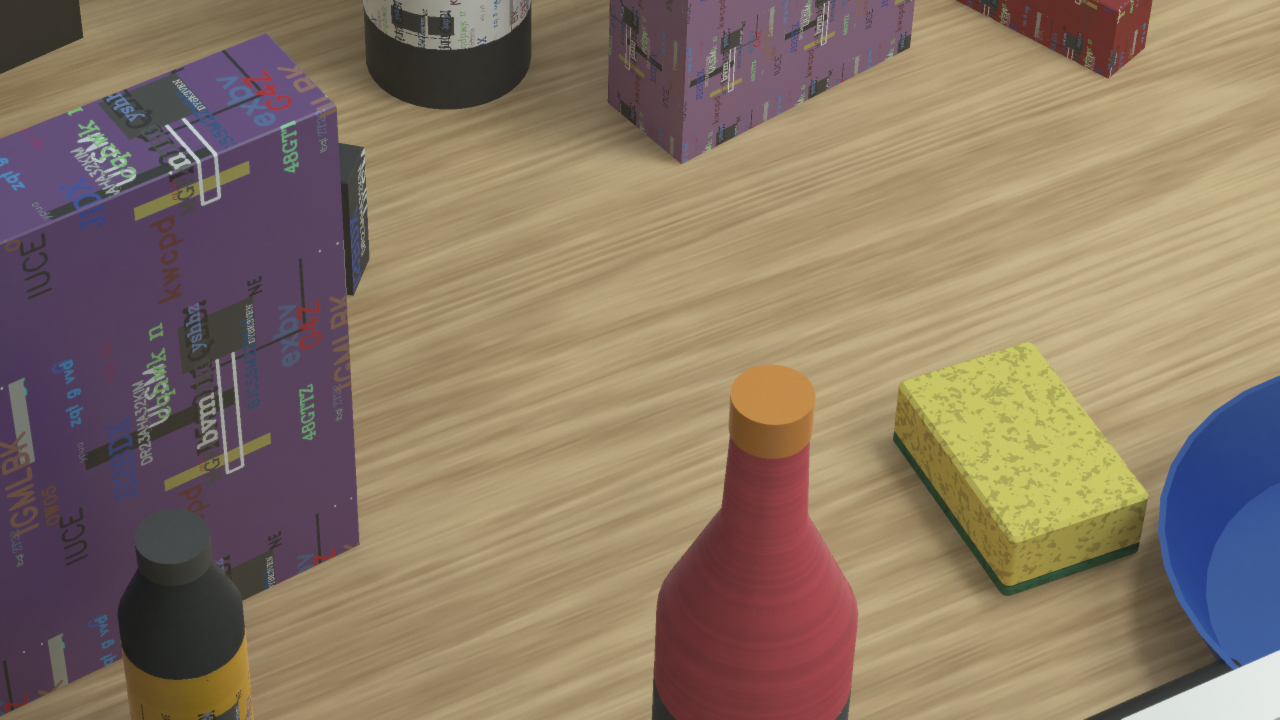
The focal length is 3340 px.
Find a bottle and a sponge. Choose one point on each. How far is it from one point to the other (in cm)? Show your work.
Bottle: at (182, 627), depth ≈ 134.1 cm
Sponge: at (1019, 468), depth ≈ 151.7 cm
Difference in the image plane ≈ 36.0 cm
Depth difference = 151.7 - 134.1 = 17.6 cm
Distance = √(difference in the image plane² + depth difference²) = √(36.0² + 17.6²) = 40.1 cm
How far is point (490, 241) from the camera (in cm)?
167.5
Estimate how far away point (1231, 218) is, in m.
1.700
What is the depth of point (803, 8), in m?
1.709
